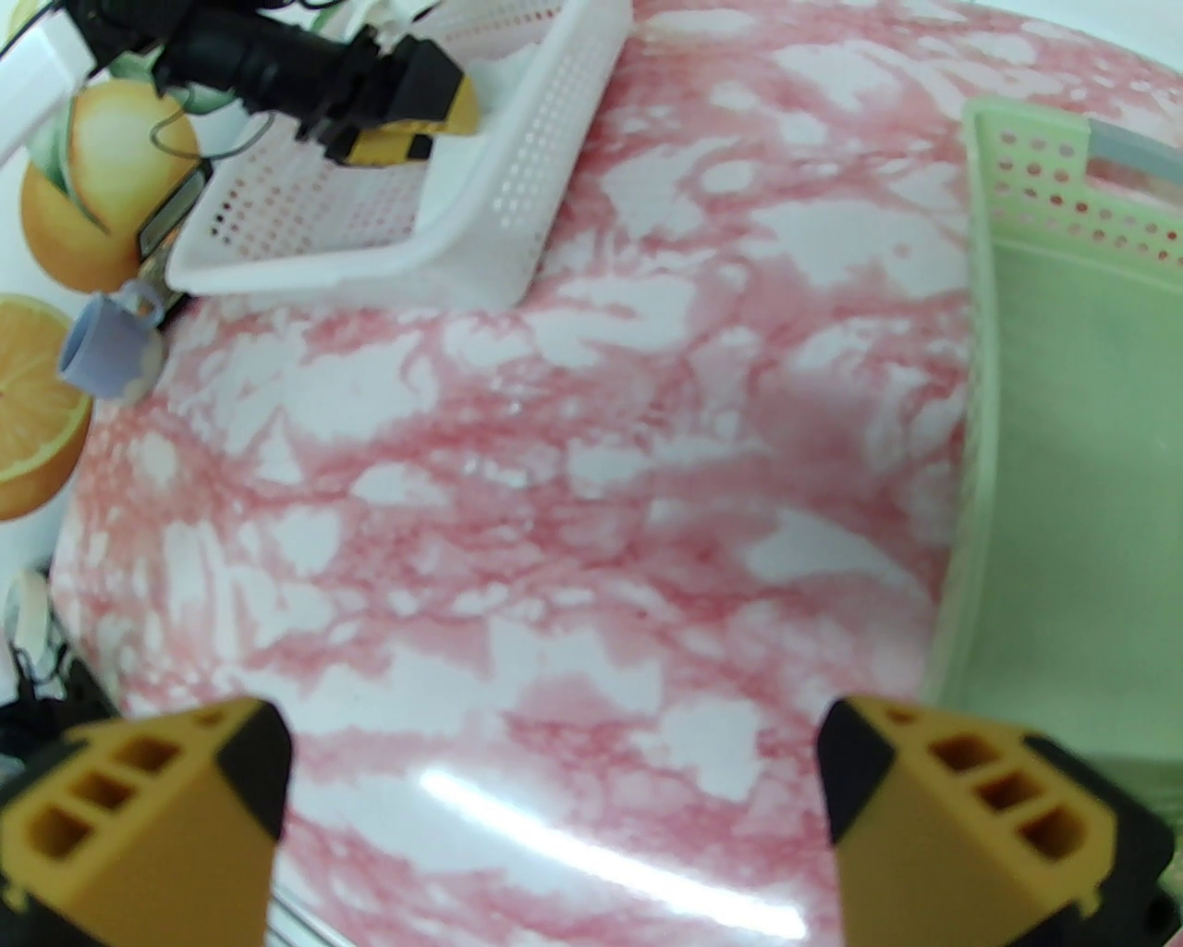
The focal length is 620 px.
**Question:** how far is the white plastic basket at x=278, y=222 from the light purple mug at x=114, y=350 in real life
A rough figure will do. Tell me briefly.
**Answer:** About 222 millimetres apart.

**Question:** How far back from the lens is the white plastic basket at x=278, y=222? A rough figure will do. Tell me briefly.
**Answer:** Roughly 379 millimetres from the viewpoint.

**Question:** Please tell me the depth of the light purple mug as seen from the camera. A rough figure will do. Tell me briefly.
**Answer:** About 436 millimetres from the camera.

